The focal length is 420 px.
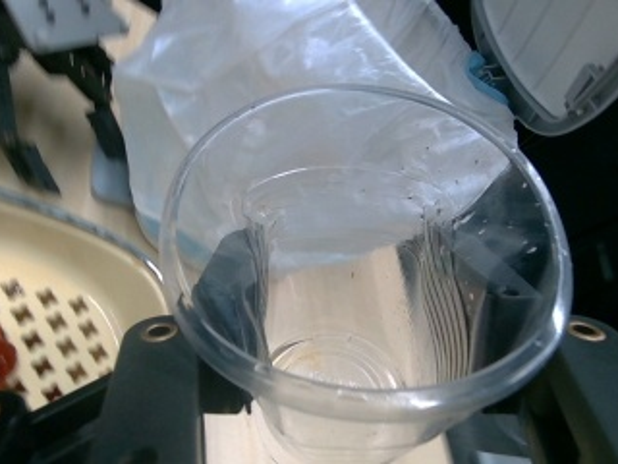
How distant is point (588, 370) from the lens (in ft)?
0.201

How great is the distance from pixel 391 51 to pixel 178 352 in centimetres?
17.1

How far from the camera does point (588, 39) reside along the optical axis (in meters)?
0.250

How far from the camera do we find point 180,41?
22.6 centimetres

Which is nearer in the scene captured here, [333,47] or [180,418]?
[180,418]

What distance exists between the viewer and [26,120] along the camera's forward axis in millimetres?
318

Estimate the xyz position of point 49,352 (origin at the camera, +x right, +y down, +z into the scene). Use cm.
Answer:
(-10.3, 4.8, 16.5)

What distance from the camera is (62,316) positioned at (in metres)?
0.175

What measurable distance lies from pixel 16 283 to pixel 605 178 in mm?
1603

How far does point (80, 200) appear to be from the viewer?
12.50 inches

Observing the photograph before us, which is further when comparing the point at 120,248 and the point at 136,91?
the point at 136,91

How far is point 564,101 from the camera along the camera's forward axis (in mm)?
268

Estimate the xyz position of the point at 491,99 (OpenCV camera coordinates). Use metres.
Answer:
(0.137, -0.099, 0.313)

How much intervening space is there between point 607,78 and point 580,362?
9.22 inches

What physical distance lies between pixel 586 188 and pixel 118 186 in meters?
1.501

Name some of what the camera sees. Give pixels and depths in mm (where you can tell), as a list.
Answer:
- cream colander bowl [47, 281]: 176 mm
- white bag [288, 58]: 194 mm
- clear plastic cup [365, 194]

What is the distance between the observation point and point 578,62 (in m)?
0.259
